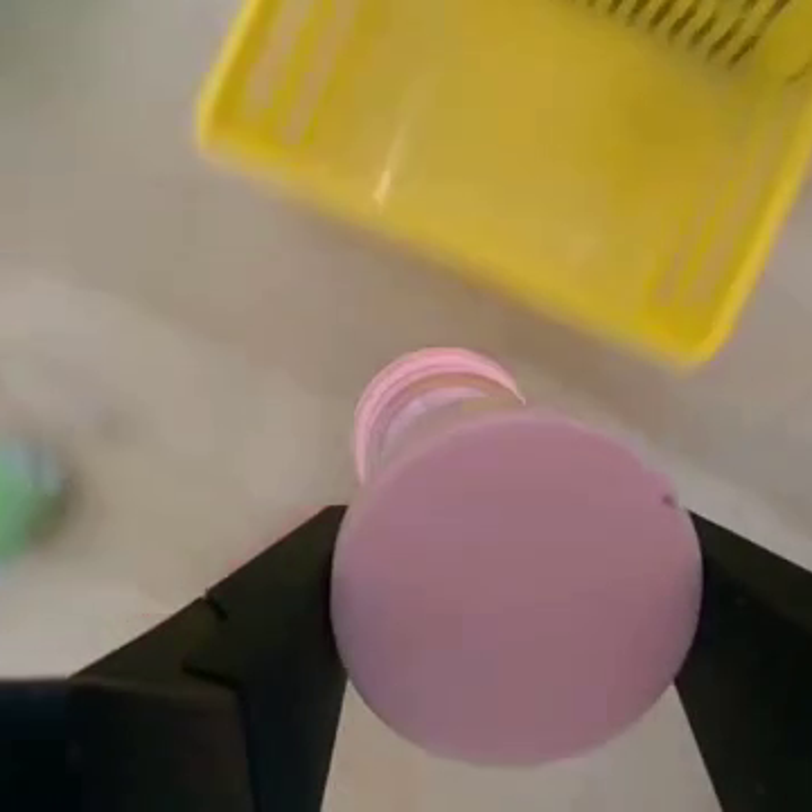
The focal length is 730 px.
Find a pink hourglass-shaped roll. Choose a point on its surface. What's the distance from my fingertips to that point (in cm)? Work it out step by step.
Where the fingertips would meet: at (499, 536), depth ≈ 10.9 cm
Pink hourglass-shaped roll: at (515, 571), depth ≈ 8.3 cm
Forward = object depth − fingertip depth = 8.3 − 10.9 = -2.6 cm
Right of the fingertips ≈ -0.1 cm
Down from the fingertips ≈ 0.0 cm
Distance = √(forward² + right² + down²) = √((-2.6)² + (-0.1)² + 0.0²) = 2.6 cm
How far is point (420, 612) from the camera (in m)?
0.083
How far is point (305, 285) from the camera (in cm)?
24.1
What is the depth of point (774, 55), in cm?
22.4
